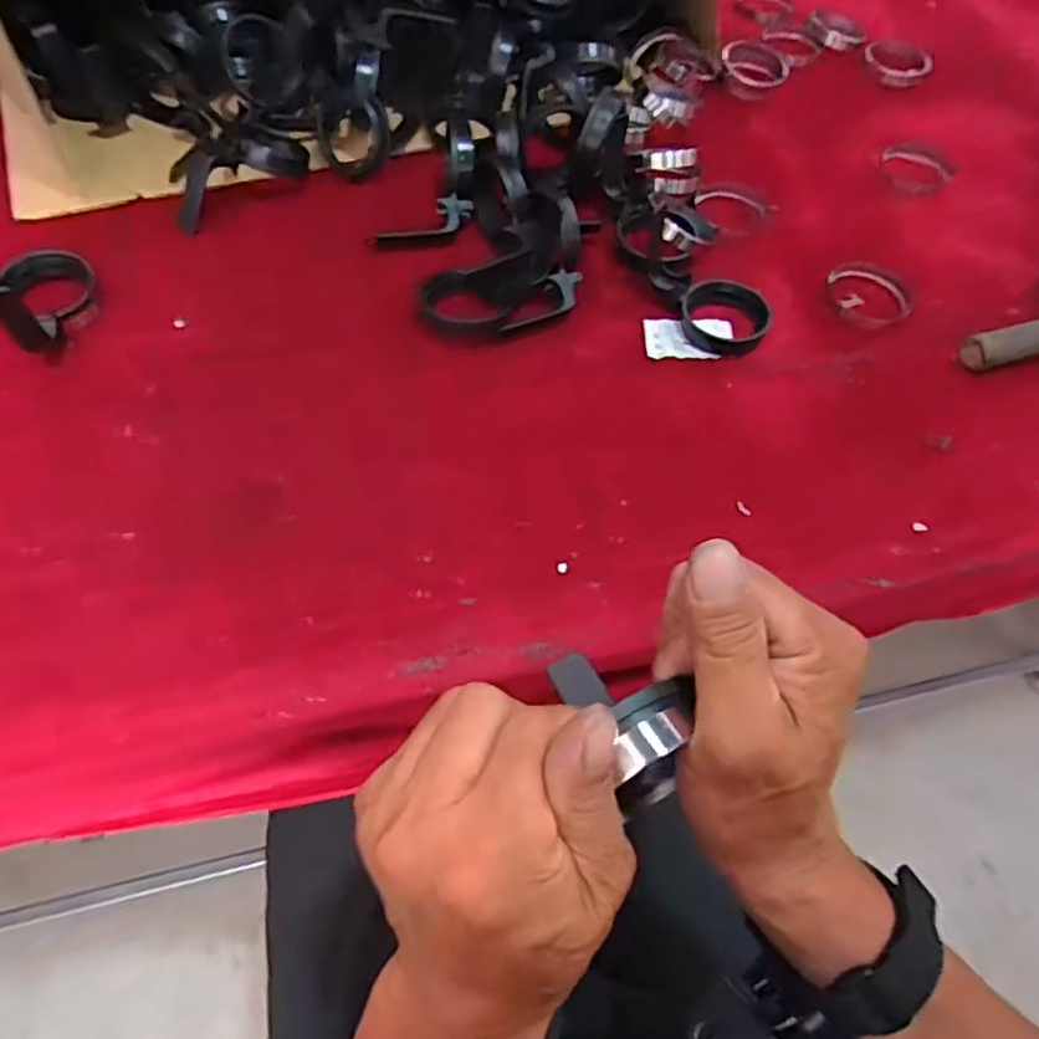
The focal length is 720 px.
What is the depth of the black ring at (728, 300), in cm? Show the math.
Opposite edges: (680, 318), (771, 318)
Physical size ≈ 7.2 cm
Apparent size = 771 - 680 = 91 px
Distance = focal length × physical size / apparent size = 720 × 7.2 / 91 = 57.0 cm
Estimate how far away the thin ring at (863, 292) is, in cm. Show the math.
Opposite edges: (827, 296), (911, 296)
Physical size ≈ 7.0 cm
Apparent size = 911 - 827 = 84 px
Distance = focal length × physical size / apparent size = 720 × 7.0 / 84 = 60.0 cm
